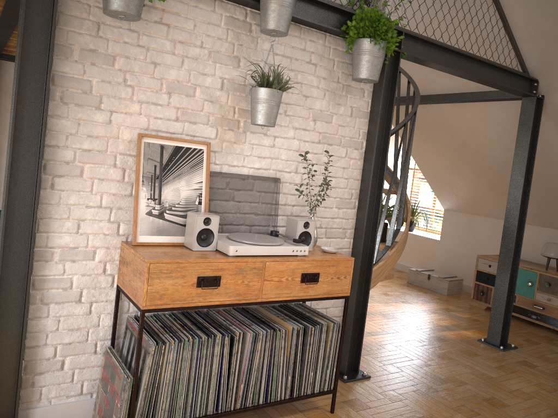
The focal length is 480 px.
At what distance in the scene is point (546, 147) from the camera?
16.1ft

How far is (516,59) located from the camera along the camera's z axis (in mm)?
4271

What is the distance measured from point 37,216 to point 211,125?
1028 millimetres

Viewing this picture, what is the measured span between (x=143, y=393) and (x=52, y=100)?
146cm

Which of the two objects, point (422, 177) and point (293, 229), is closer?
point (293, 229)

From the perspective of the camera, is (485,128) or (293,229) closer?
(293,229)

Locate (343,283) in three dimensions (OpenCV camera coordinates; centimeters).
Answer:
(38, 56, 285)

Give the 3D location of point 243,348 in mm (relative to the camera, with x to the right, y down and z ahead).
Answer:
(-189, 857, 2589)

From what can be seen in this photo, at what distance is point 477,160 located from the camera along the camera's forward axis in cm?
580

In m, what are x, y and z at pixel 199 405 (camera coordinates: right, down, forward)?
(-0.40, 1.10, 2.44)

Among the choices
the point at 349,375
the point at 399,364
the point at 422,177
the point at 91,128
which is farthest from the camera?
the point at 422,177

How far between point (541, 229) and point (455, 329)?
198 cm

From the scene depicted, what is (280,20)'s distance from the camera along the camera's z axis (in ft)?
8.71

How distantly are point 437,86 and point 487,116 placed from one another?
2.02ft

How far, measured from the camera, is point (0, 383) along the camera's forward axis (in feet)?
7.52

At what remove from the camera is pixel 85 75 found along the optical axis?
238cm

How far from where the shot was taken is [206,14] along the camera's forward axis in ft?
8.82

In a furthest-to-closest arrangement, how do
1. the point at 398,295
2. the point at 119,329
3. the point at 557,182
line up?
the point at 398,295 → the point at 557,182 → the point at 119,329

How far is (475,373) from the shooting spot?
384cm

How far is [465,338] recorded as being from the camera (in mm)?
4687

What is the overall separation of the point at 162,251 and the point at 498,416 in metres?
2.45

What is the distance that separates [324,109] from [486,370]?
2.54 metres

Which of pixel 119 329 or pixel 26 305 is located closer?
pixel 26 305
